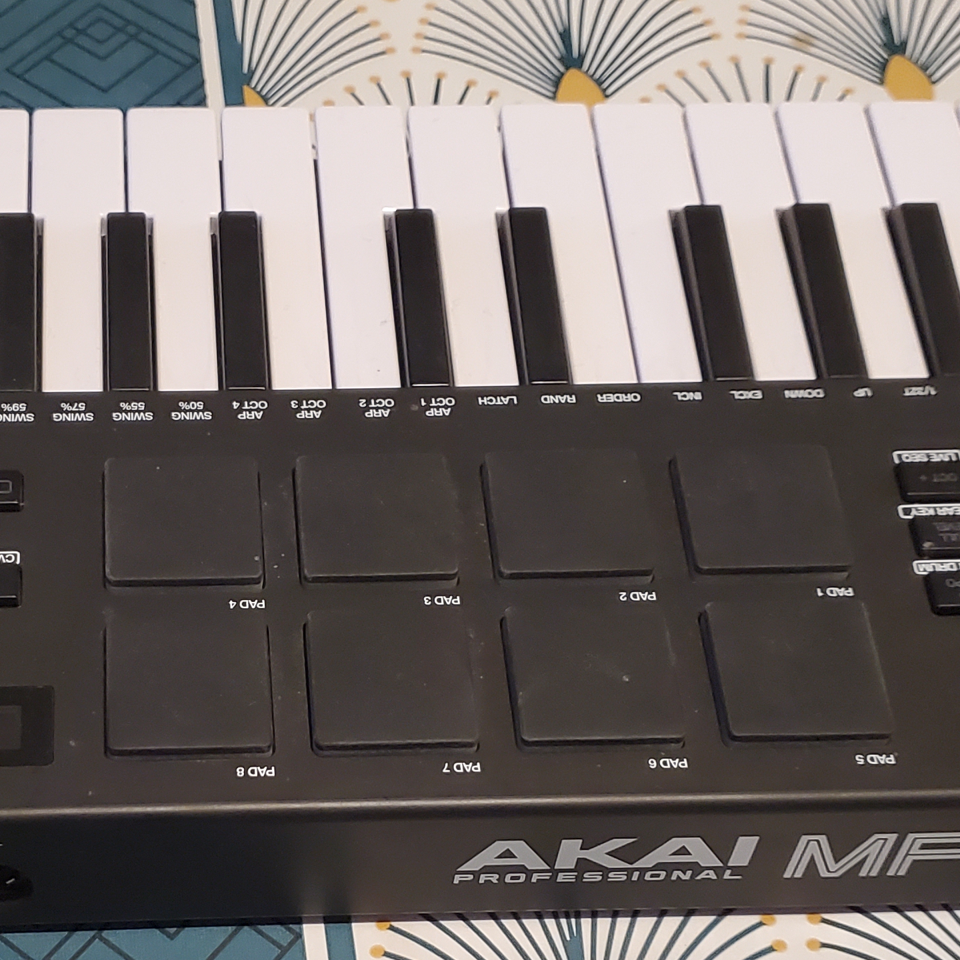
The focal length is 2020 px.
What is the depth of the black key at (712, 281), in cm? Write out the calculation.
Endpoints: (694, 204), (729, 380)
True span ≈ 3.6 cm
Apparent span = sqrt((729 - 694)^2 + (380 - 204)^2) = 179 px
Depth = focal length * true span / apparent span = 2020 * 3.6 / 179 = 40.6 cm
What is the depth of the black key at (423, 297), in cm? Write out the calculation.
Endpoints: (409, 209), (428, 385)
True span ≈ 3.6 cm
Apparent span = sqrt((428 - 409)^2 + (385 - 209)^2) = 177 px
Depth = focal length * true span / apparent span = 2020 * 3.6 / 177 = 41.1 cm
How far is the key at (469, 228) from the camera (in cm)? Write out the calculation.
Endpoints: (451, 105), (484, 385)
True span ≈ 5.9 cm
Apparent span = sqrt((484 - 451)^2 + (385 - 105)^2) = 282 px
Depth = focal length * true span / apparent span = 2020 * 5.9 / 282 = 42.3 cm
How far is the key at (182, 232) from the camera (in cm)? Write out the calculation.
Endpoints: (173, 107), (173, 390)
True span ≈ 5.9 cm
Apparent span = 390 - 107 = 283 px
Depth = focal length * true span / apparent span = 2020 * 5.9 / 283 = 42.1 cm
